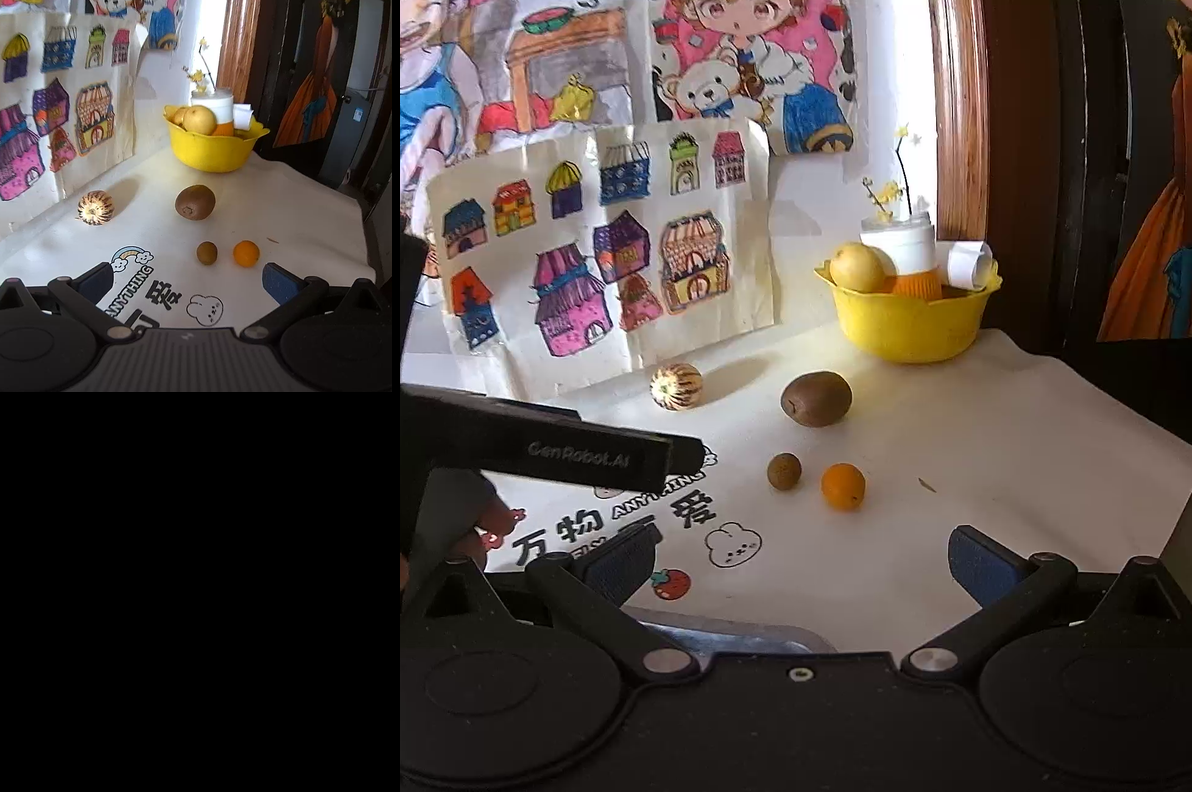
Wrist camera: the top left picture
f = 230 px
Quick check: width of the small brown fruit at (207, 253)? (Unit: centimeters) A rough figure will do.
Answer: Approximately 3 cm.
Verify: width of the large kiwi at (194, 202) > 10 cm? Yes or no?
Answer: No.
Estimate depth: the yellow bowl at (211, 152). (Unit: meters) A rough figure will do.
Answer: Approximately 0.41 m.
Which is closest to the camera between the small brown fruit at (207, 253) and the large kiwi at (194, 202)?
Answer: The small brown fruit.
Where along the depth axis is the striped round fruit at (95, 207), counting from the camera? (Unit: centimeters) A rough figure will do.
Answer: Approximately 30 cm.
